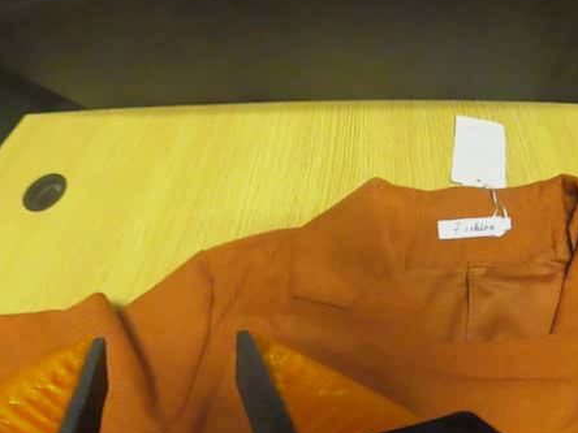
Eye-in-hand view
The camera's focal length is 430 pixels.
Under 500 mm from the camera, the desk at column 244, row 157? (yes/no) yes
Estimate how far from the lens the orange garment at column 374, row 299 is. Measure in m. 0.258 m
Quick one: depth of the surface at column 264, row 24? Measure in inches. 12.0 in
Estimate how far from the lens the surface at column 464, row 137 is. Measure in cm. 34.9 cm
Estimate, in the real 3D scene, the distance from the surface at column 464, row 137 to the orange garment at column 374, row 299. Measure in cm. 19.3 cm
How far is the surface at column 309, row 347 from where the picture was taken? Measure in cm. 24.8 cm
